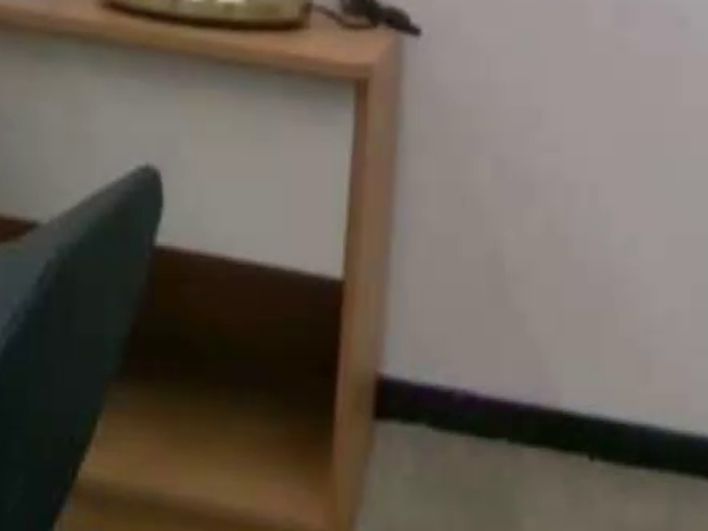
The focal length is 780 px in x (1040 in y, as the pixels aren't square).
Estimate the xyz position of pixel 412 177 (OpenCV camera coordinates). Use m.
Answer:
(0.082, -0.092, 1.083)

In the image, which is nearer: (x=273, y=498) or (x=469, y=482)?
(x=273, y=498)

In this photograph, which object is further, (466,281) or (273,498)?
(466,281)

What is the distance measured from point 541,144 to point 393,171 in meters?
0.20

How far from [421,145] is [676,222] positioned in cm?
35.7

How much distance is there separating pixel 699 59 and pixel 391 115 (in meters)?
0.42

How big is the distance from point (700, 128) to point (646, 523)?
0.40 meters

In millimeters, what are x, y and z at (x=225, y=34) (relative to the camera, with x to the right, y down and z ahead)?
(-122, -168, 754)

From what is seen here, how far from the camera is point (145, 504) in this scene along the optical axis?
2.935 feet

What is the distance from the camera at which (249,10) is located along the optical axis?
78.5cm

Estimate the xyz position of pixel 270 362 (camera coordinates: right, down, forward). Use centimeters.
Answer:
(-11.5, 10.0, 112.2)

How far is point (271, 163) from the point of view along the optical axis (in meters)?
0.75

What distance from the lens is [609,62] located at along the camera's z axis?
1.00 meters

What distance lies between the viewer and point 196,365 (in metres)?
1.09

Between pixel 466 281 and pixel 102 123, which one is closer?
pixel 102 123

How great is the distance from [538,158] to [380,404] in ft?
1.16

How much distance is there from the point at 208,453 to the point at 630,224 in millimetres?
593

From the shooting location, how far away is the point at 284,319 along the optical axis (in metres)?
1.14

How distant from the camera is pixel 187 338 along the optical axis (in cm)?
115.3

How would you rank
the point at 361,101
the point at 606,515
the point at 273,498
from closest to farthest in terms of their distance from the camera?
the point at 361,101 → the point at 273,498 → the point at 606,515

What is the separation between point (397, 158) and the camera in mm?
1067

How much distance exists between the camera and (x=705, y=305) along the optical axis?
1056mm

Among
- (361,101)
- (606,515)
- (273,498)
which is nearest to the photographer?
(361,101)
